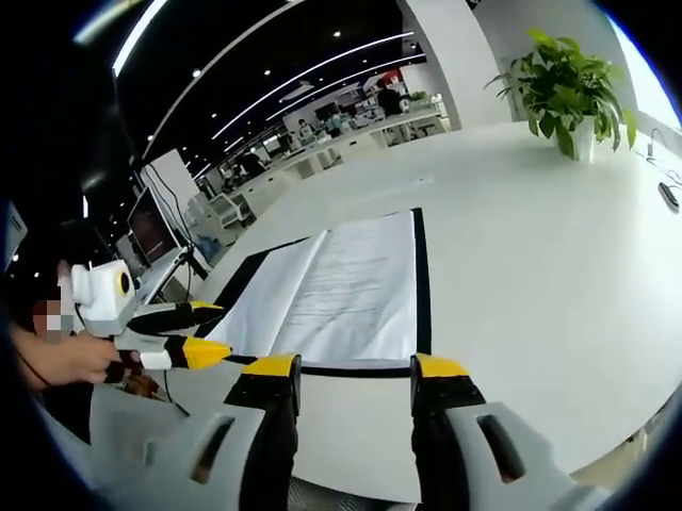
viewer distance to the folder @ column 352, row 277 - 32.2cm.
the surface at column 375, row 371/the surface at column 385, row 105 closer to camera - The surface at column 375, row 371.
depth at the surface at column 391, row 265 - 30.7cm.
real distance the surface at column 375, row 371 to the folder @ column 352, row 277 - 14.8cm.
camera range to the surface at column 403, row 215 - 40.9cm.
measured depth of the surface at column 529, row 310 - 17.1cm.
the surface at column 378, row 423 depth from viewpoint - 15.9cm.
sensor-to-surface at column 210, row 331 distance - 38.7cm.
